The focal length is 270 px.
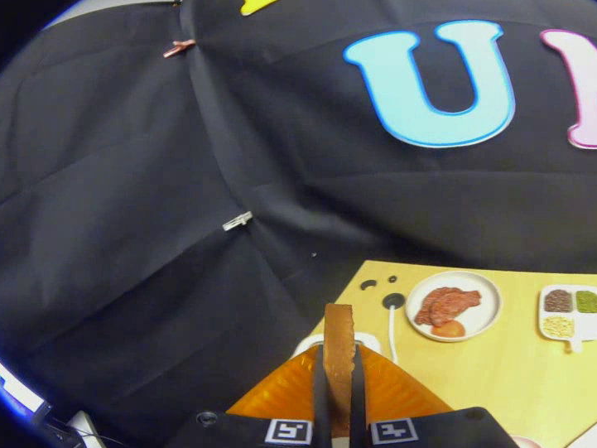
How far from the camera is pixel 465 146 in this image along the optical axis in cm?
43.6

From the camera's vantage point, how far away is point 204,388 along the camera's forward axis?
0.691m

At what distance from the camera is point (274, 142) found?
0.716m

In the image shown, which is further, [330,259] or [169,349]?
[330,259]

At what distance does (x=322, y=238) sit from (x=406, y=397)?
2.518ft

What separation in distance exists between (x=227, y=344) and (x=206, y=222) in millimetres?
442

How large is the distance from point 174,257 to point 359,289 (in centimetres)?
51.3

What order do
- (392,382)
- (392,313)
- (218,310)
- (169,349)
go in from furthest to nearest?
(218,310)
(169,349)
(392,313)
(392,382)

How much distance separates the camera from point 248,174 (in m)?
0.814

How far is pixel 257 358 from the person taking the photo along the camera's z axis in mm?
829

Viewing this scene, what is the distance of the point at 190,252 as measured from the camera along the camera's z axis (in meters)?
0.732

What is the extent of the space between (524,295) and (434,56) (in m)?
0.580

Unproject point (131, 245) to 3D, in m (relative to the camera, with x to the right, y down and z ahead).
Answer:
(-0.445, 0.054, 0.615)

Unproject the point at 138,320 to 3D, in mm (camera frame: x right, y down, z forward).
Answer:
(-455, 285, 610)

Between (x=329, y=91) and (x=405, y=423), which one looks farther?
(x=329, y=91)

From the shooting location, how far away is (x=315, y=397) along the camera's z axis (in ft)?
0.274

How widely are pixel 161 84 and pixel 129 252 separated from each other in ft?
1.876

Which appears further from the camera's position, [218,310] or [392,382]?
[218,310]

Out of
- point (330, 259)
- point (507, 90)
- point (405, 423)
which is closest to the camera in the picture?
point (405, 423)

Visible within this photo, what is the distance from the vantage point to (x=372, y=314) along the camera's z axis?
0.560m

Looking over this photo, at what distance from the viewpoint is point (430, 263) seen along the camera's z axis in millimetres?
664

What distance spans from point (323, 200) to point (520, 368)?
667 mm

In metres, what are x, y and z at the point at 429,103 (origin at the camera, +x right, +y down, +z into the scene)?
(0.236, -0.273, 0.427)
